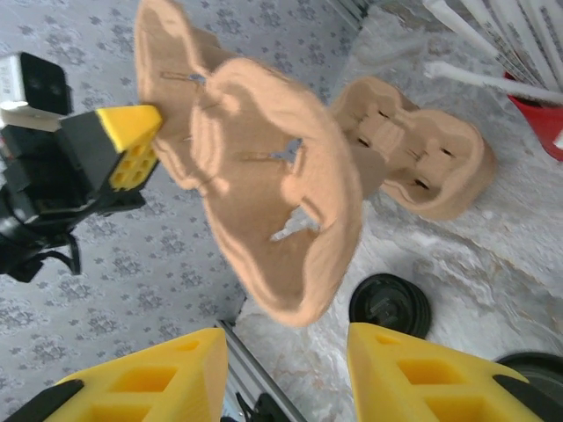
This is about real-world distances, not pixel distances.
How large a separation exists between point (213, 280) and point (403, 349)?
2.213ft

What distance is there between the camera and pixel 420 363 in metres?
0.071

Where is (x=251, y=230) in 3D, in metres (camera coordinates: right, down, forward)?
(-0.017, 0.010, 0.186)

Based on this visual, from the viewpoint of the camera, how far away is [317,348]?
0.526 meters

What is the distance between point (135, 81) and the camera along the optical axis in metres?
0.535

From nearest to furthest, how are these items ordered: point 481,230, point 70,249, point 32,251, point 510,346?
point 32,251 < point 70,249 < point 510,346 < point 481,230

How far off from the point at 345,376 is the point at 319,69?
0.585m

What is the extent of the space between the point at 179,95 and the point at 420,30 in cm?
48.4

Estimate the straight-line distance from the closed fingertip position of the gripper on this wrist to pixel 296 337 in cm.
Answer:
50.1

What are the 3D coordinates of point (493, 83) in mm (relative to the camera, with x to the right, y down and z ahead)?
(186, -113, 300)

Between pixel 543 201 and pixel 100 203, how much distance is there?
1.402 feet

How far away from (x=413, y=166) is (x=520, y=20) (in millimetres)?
170

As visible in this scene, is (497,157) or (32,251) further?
(497,157)

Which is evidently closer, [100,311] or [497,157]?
[497,157]

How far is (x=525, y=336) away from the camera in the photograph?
0.340 m

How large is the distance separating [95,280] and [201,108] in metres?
0.523

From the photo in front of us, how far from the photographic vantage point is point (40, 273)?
533 mm

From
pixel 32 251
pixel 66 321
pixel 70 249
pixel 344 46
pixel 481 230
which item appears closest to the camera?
pixel 32 251

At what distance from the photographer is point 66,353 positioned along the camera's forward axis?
23.10 inches

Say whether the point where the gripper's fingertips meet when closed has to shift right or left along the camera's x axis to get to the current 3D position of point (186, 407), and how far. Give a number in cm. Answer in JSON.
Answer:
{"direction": "left", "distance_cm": 1.8}

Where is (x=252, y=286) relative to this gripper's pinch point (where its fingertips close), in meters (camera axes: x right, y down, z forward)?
(-0.016, 0.002, 0.079)

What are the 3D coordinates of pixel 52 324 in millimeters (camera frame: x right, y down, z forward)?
(-381, 188, 562)

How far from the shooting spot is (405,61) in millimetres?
562

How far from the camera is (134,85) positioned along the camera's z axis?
0.536 meters

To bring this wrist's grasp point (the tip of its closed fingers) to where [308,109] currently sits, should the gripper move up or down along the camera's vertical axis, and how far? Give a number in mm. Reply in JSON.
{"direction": "up", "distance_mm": 67}

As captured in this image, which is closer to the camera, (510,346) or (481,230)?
(510,346)

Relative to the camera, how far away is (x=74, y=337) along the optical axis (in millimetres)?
587
